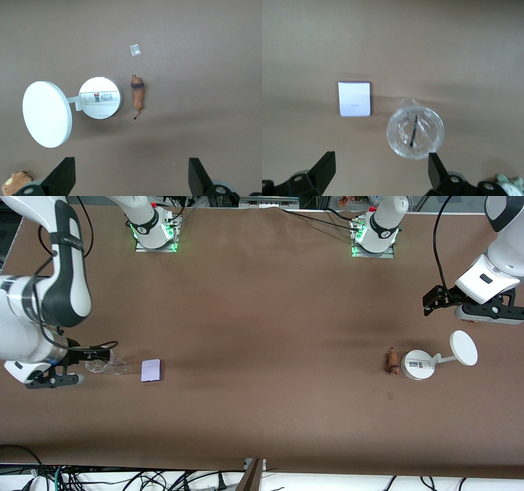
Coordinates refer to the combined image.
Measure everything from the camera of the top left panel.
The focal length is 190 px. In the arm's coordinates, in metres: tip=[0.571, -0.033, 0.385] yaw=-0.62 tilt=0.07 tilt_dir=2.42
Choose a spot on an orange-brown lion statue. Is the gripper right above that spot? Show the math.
Orange-brown lion statue: at (138, 95)
Where the gripper would land: (151, 100)
Gap right in the image ≈ -0.032 m
Gap up in the image ≈ 0.019 m
Image right, in the arm's axes = (cos(yaw), sin(yaw)) = (cos(-0.62), sin(-0.62)) = (0.814, -0.581)
Image up, in the arm's axes = (-sin(yaw), cos(yaw)) = (0.581, 0.814)
Move = gap right · image right + gap up · image up = -0.032 · (0.814, -0.581) + 0.019 · (0.581, 0.814) = (-0.015, 0.034) m
Goal = tip + move = (0.571, -0.033) + (-0.015, 0.034) = (0.556, 0.001) m
Distance to move = √((-0.015)² + 0.034²) = 0.037 m
Lined up (within 0.02 m)? 0.037 ≥ 0.02, so no
